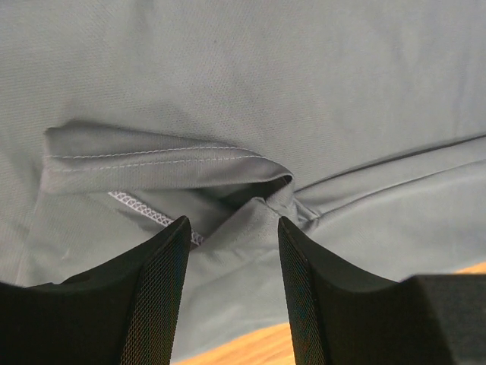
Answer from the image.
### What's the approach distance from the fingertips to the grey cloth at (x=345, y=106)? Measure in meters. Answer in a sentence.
Ignoring sideways offset, the grey cloth is ahead of the fingertips along the gripper's pointing direction by 0.067 metres.

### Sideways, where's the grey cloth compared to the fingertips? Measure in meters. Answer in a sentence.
The side-to-side move that centers the gripper on the grey cloth is 0.065 metres to the right.

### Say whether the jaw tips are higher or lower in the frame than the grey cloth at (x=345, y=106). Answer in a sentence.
In the frame, the jaw tips appear lower than the grey cloth at (x=345, y=106).

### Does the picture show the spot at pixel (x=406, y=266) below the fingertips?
Yes.

